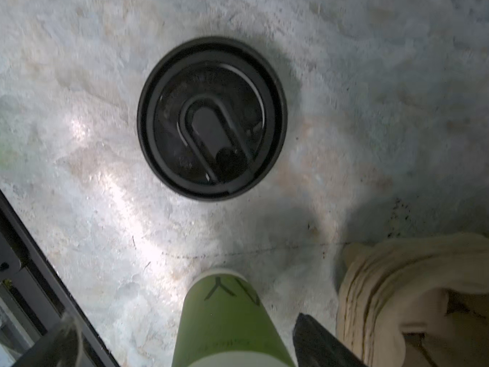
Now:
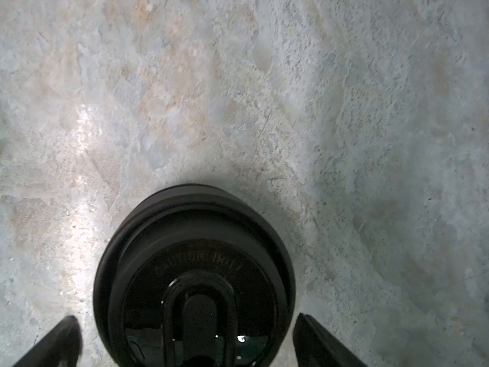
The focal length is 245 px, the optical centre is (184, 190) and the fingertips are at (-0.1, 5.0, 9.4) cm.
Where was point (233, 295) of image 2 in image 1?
[219, 95]
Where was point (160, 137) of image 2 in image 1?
[132, 45]
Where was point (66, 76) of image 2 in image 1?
[43, 46]
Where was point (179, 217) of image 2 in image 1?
[160, 74]
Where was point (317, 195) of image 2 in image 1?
[272, 7]
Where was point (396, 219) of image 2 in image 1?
out of view
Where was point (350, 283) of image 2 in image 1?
[330, 60]
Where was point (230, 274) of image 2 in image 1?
[210, 83]
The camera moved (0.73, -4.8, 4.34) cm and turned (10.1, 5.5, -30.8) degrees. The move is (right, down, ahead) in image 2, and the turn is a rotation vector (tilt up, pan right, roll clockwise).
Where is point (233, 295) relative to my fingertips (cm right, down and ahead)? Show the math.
In image 1: (219, 95)
Lens distortion: small, but non-square pixels can throw off triangulation
Depth ≈ 9.7 cm
Right of the camera ≈ 1.9 cm
Down from the camera ≈ 3.9 cm
From the fingertips = (right, down, depth) − fingertips = (1.9, 3.9, 9.7) − (-0.1, 5.0, 9.4) = (2.0, -1.1, 0.3) cm
Between the fingers? maybe
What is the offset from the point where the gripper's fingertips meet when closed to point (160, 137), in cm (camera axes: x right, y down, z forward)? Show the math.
In image 1: (132, 45)
Lens distortion: small, but non-square pixels can throw off triangulation
Depth ≈ 14.8 cm
Right of the camera ≈ -1.5 cm
Down from the camera ≈ -3.0 cm
From the fingertips = (right, down, depth) − fingertips = (-1.5, -3.0, 14.8) − (-0.1, 5.0, 9.4) = (-1.4, -8.0, 5.4) cm
Between the fingers? no
